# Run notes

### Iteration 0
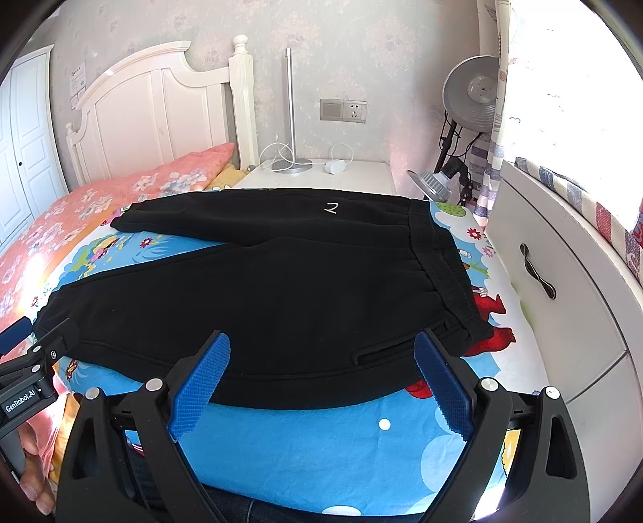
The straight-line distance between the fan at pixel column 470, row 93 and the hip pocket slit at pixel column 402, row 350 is 29.2 inches.
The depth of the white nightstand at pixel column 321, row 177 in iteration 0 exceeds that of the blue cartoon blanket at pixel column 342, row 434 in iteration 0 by 22.1 inches.

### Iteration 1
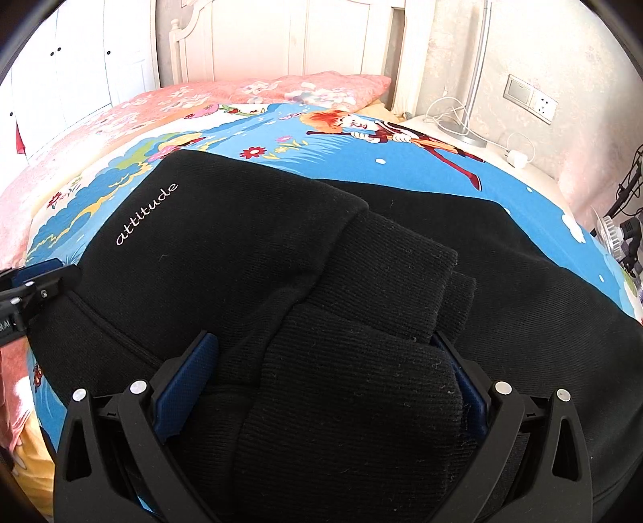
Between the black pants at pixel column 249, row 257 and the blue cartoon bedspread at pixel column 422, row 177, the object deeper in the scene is the blue cartoon bedspread.
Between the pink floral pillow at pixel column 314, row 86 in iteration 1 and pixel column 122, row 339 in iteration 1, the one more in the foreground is pixel column 122, row 339 in iteration 1.
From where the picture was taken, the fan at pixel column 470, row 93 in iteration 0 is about 19.8 inches away.
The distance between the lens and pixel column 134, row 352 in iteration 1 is 3.6 inches.
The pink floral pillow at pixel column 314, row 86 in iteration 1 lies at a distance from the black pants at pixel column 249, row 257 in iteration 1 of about 23.9 inches.
